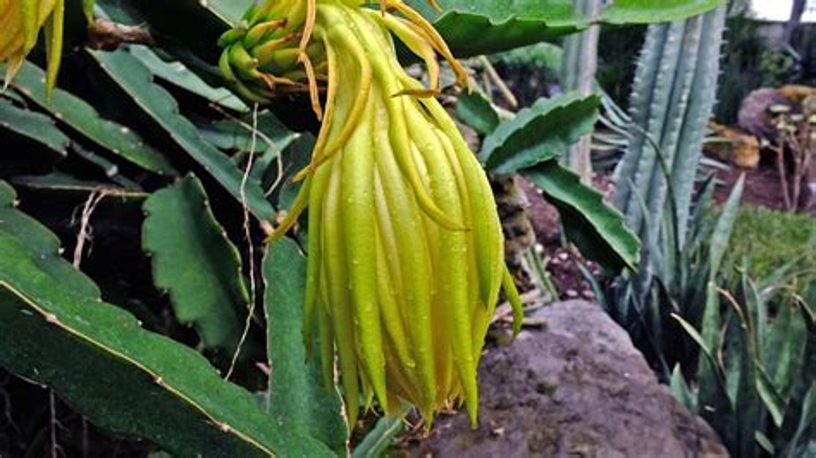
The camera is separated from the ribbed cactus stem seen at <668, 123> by 3.16 m.
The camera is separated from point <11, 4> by 1.23 m.
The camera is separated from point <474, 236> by 1.20 m.
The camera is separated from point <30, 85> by 1.67 m.
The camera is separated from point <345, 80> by 1.21 m.
